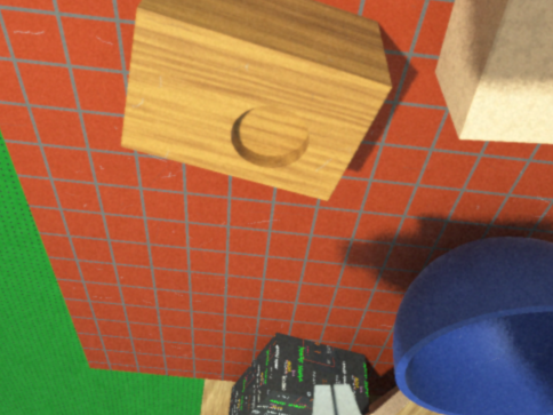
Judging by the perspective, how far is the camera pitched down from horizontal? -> about 43°
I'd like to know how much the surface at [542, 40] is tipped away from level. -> about 0°
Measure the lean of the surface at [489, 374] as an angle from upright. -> about 14°
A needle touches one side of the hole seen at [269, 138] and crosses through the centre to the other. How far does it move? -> about 27 millimeters
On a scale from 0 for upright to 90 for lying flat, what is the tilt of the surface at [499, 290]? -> about 3°
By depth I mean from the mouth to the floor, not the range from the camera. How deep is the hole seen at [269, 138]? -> about 7 millimeters
